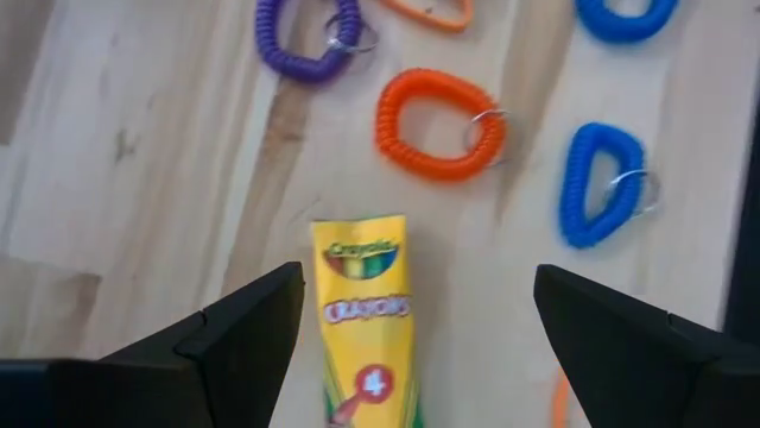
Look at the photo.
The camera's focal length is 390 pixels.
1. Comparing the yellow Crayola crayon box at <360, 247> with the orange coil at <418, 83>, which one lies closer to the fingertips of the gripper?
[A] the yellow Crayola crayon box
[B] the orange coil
A
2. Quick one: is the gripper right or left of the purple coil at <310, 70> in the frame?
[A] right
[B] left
A
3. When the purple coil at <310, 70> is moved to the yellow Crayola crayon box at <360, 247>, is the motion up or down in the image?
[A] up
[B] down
B
